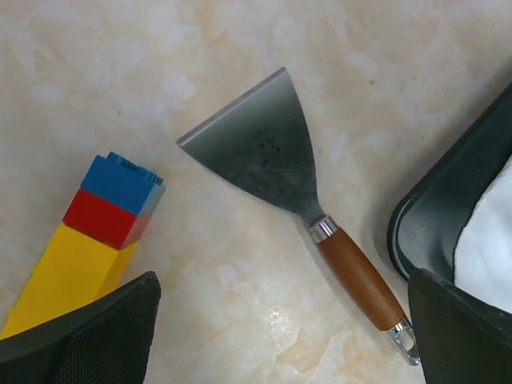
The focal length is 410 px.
The side of the gripper that the scraper located at (262, 151) is on is the left.
The gripper's remaining advance to be level with the scraper located at (262, 151) is 5.5 inches.
